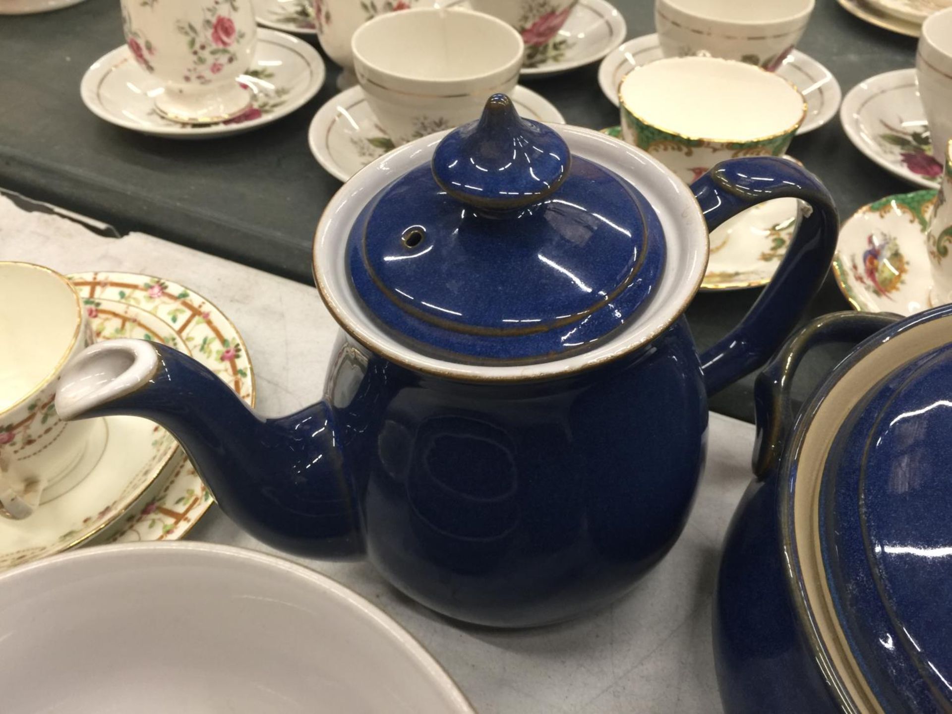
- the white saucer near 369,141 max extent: 13.4 cm.
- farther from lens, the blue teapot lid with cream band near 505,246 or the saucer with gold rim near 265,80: The saucer with gold rim.
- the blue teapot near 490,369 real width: 22.0 cm.
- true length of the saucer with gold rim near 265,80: 13.9 cm.
